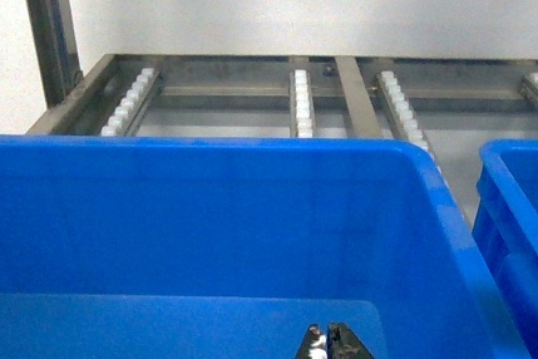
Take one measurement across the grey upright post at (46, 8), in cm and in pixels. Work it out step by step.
Real size ≈ 6.5 cm
Endpoints: (29, 12), (69, 4)
Size in the image = √((69 - 29)² + (12 - 4)²) = 41 px
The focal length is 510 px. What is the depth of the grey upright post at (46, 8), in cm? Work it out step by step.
Depth = focal length × real size / size in the image = 510 × 6.5 / 41 = 80.9 cm
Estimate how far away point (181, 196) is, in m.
0.398
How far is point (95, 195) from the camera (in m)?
0.399
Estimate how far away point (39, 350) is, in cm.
42.0
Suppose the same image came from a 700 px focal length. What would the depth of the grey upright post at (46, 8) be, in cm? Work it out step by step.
Depth = focal length × real size / size in the image = 700 × 6.5 / 41 = 111.0 cm
